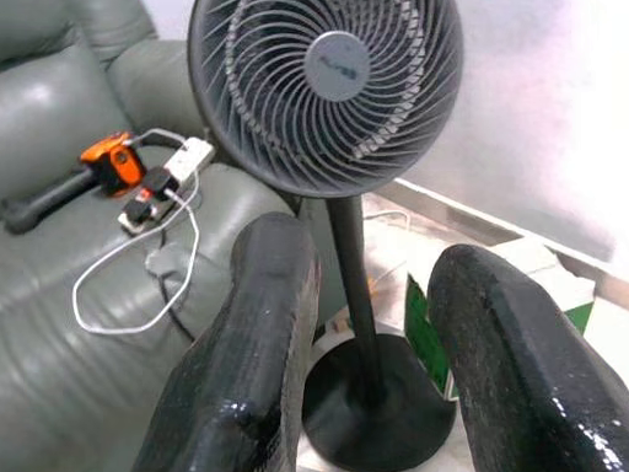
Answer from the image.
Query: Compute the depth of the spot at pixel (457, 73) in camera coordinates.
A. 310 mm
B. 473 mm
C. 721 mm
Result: B
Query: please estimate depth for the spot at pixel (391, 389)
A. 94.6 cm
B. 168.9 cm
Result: A
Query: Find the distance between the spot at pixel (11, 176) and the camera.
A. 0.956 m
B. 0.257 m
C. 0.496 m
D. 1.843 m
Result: A
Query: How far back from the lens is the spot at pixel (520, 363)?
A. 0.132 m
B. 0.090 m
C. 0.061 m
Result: C
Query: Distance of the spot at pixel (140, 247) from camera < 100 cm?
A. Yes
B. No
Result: A
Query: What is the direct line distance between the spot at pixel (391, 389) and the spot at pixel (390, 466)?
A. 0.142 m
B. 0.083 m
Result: A
